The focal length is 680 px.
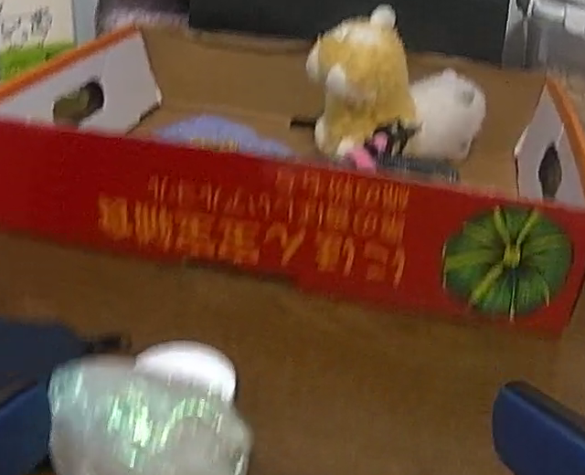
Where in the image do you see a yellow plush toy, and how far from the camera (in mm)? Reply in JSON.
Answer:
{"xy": [359, 80], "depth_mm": 392}

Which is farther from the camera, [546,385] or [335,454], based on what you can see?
[546,385]

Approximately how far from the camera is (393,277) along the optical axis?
31.1 centimetres

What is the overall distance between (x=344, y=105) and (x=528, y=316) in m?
0.177

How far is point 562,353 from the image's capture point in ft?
0.980

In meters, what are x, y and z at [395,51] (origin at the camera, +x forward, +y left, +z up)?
(0.397, -0.062, 0.112)

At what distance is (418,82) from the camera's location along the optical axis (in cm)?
48.3

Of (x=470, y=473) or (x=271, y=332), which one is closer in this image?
(x=470, y=473)

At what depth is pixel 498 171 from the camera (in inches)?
18.75

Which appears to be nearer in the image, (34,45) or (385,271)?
(385,271)

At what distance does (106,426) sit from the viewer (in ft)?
0.551

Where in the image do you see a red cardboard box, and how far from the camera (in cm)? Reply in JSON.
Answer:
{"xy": [272, 222], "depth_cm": 31.1}

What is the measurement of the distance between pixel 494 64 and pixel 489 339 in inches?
9.68

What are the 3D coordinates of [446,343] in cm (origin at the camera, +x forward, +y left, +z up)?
(30.1, -7.0, -4.8)

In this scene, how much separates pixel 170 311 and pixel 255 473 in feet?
0.338

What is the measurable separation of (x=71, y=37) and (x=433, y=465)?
18.50 inches

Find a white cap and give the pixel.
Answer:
(193, 363)

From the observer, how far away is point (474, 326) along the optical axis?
1.025 ft

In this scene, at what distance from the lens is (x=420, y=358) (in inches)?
11.46

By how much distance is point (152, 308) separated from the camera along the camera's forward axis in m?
0.311
